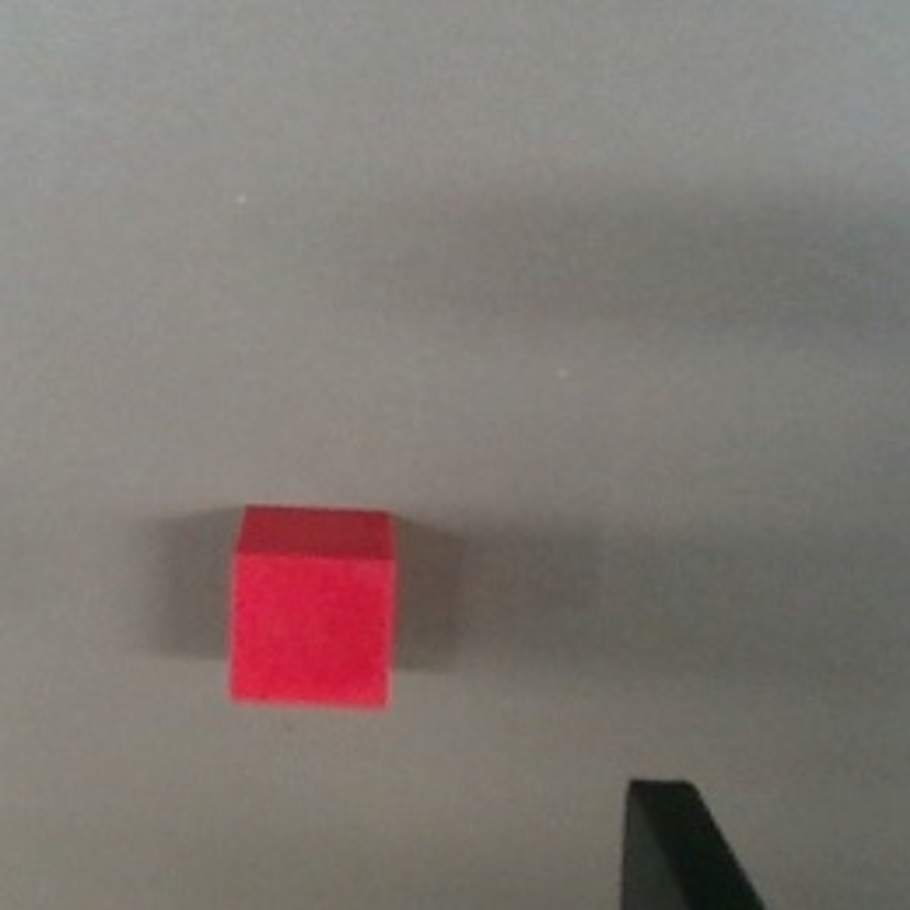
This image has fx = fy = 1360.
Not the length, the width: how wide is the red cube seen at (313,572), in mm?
Approximately 33 mm.
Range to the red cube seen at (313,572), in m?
About 0.279 m.
